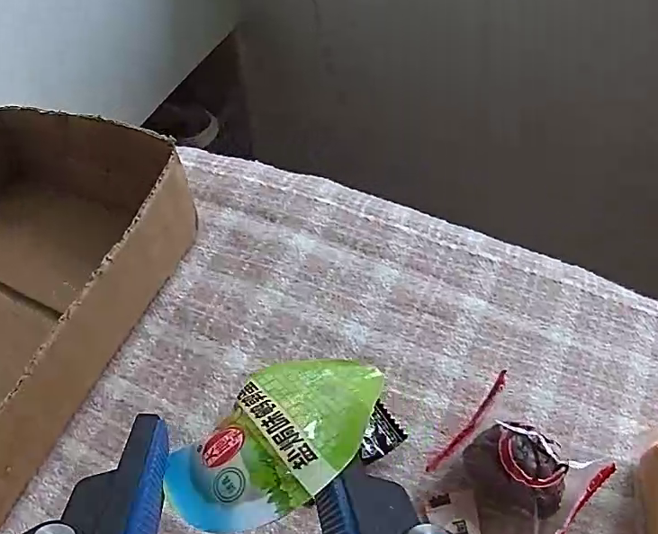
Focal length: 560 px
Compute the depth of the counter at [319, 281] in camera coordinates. About 28.8 centimeters.
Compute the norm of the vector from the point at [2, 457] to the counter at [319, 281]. roughly 17.5 centimeters
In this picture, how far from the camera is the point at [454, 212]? It's 79.4 centimeters away.
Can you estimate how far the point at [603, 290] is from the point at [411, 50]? I get 44.2 centimeters.
